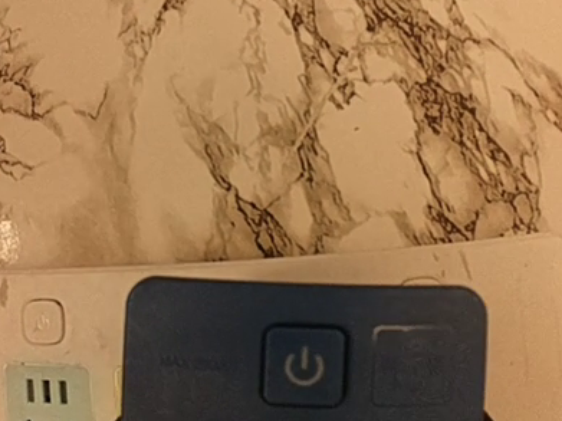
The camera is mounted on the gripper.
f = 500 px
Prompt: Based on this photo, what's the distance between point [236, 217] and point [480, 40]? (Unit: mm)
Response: ~139 millimetres

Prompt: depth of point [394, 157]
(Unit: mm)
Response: ~197 millimetres

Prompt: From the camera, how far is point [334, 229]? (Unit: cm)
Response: ~19.0 centimetres

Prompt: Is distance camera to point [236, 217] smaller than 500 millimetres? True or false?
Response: true

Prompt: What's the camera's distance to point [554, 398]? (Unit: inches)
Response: ~5.8 inches

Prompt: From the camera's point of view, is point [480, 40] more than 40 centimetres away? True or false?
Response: false

